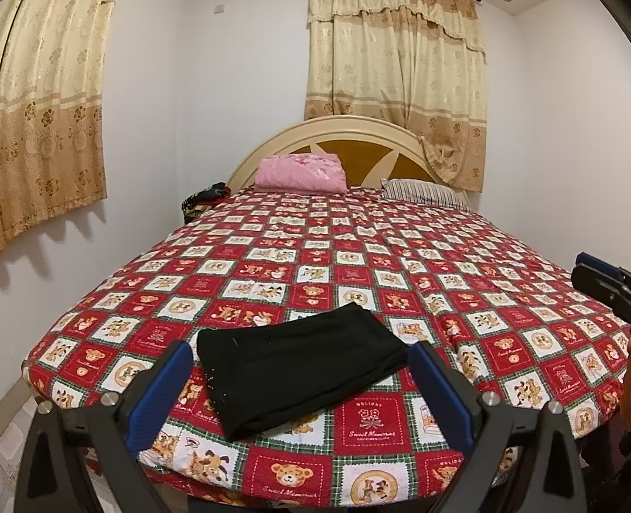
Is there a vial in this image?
no
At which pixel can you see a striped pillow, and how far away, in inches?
[425, 189], 63.9 inches
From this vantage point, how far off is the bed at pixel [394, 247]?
32.1 inches
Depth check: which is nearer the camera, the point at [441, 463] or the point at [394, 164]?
the point at [441, 463]
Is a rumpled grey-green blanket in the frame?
no
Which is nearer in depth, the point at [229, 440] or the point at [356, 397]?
the point at [229, 440]
